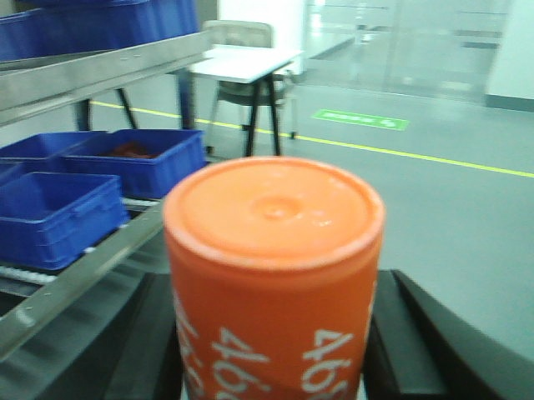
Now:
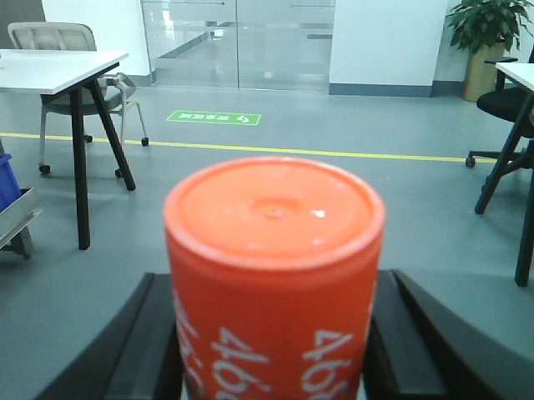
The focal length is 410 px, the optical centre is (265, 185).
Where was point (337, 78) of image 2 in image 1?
[498, 90]
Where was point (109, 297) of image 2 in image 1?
hidden
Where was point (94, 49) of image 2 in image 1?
[273, 48]
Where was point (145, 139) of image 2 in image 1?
[293, 133]
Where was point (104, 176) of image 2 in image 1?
hidden
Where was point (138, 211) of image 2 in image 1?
hidden
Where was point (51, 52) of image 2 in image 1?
[240, 49]
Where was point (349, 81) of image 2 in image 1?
[508, 94]
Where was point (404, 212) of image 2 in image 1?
out of view
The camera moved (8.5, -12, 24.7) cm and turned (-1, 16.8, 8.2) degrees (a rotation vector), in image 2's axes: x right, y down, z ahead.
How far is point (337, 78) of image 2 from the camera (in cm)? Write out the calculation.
Same point in image 1: (498, 90)
Lens distortion: small
Without the rotation = (498, 90) rotated by (1, -16.8, -8.2) degrees = (345, 72)
Parallax in x = 345 − 337 = 8 px, too small to triangulate
Depth ≈ 399.1 cm
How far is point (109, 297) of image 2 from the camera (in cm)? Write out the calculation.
Same point in image 1: hidden, so can't triangulate
Depth ≈ 158.0 cm
